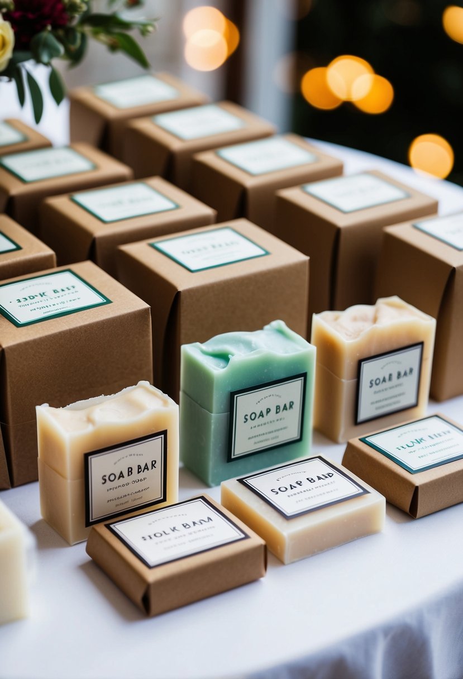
Need depth of the cream colored soap bar near [107, 458] from the camera. Reply in plain English.
Along the camera's viewing axis, the cream colored soap bar near [107, 458] is 0.700 metres out.
please estimate depth for the brown kraft paper box near [214, 287]
Reply in plain English.
The brown kraft paper box near [214, 287] has a depth from the camera of 0.790 metres.
Estimate the camera's range to the label with black border near [176, 532]. Reply in plain English.
In camera coordinates, the label with black border near [176, 532] has a depth of 0.688 metres.
How far into the scene is the green soap bar near [245, 402], counting from the camera? Reply in plain English.
The picture puts the green soap bar near [245, 402] at a depth of 0.751 metres.
